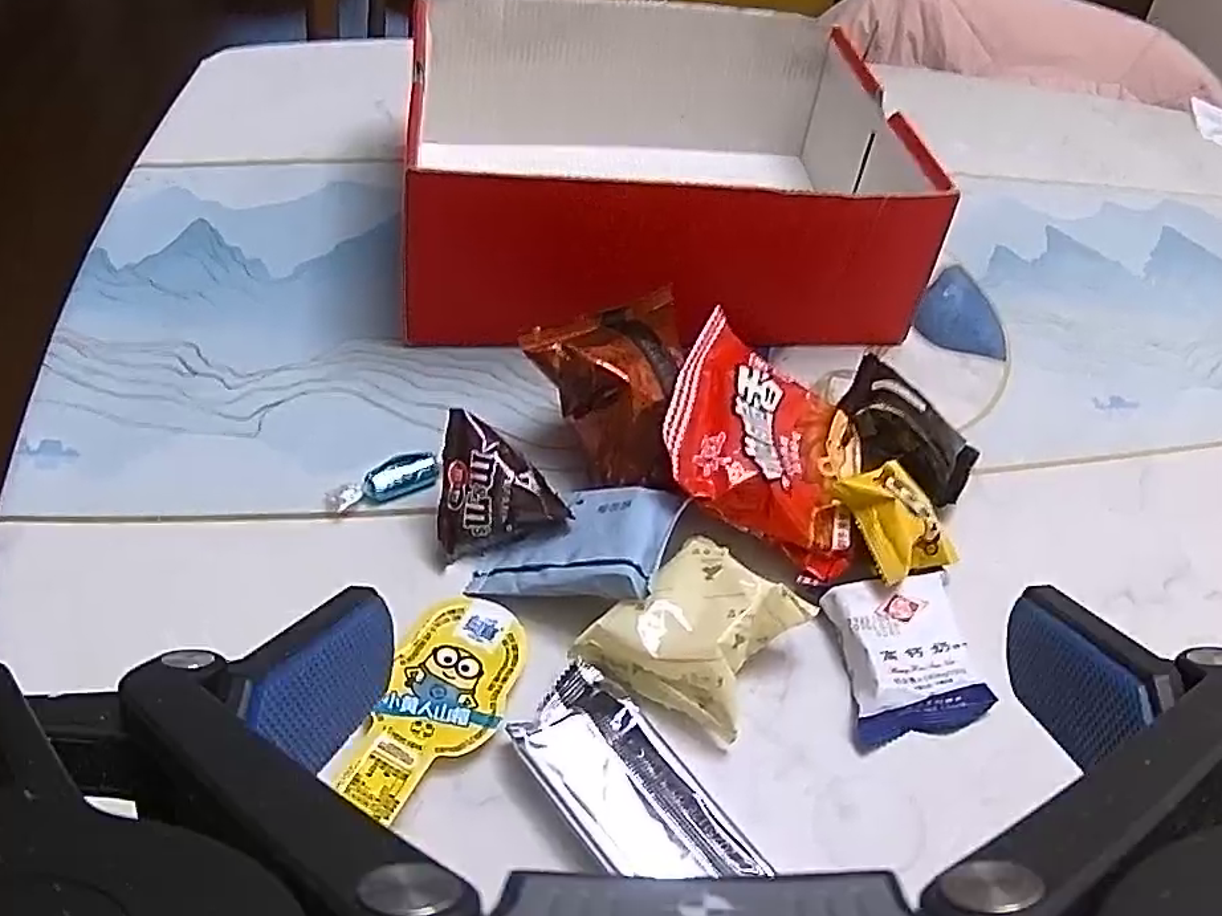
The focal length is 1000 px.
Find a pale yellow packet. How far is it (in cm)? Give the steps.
Location: (693, 629)
Opposite edges: (647, 703), (737, 561)
Apparent size = √((737 - 647)² + (703 - 561)²) = 168 px
True size ≈ 6.5 cm
Depth = focal length · true size / apparent size = 1000 · 6.5 / 168 = 38.7 cm
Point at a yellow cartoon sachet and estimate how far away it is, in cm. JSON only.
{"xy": [436, 704], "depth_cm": 34.5}
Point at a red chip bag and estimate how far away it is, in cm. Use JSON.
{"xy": [758, 450], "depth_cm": 42.3}
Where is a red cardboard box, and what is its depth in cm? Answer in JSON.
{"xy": [675, 184], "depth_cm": 45.6}
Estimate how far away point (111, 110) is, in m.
1.937
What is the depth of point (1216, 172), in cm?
87.8
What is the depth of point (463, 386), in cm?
48.5
